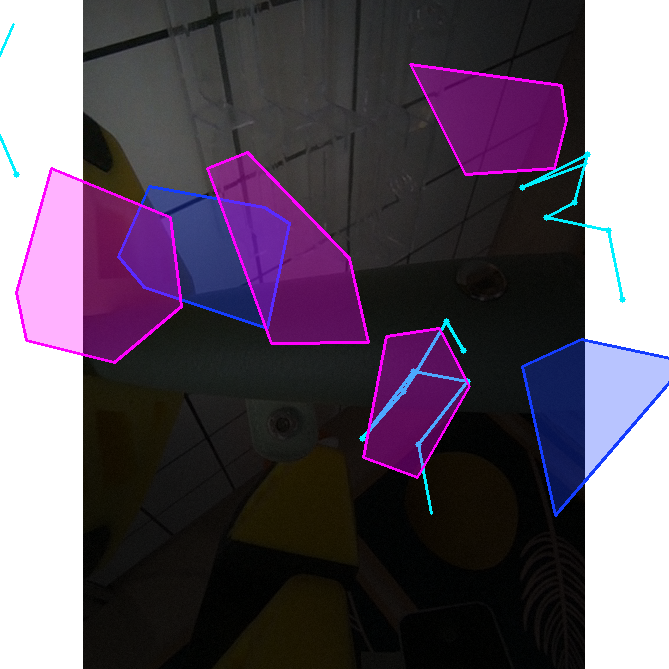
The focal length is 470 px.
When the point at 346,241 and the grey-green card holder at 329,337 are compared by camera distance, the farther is the point at 346,241.
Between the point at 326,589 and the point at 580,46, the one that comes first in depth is the point at 326,589.
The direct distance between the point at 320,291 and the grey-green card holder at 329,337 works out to 0.7 cm.
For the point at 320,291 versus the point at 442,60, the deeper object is the point at 442,60.
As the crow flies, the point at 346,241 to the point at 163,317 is 39.6 cm.
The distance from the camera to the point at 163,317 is 6.3 cm.
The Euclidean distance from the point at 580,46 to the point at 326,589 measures 60.2 cm.
